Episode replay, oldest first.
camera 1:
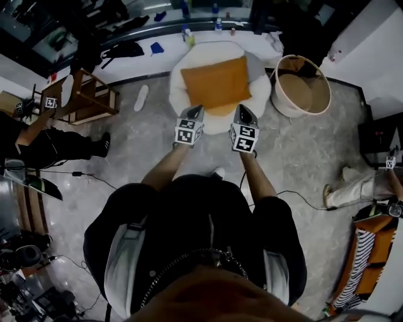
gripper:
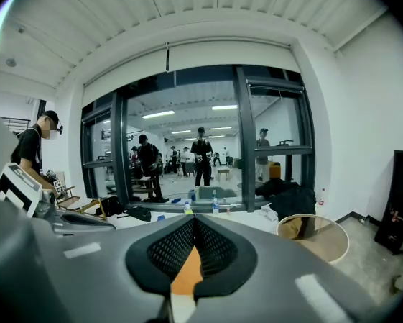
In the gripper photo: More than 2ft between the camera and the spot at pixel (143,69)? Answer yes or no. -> Yes
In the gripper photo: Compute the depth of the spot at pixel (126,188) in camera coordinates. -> 4.3ft from the camera.
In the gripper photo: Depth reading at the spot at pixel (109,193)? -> Looks like 6.3ft.
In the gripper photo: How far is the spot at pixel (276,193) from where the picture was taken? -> 4.1ft, roughly.
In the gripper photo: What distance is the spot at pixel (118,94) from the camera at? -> 3.8ft from the camera.
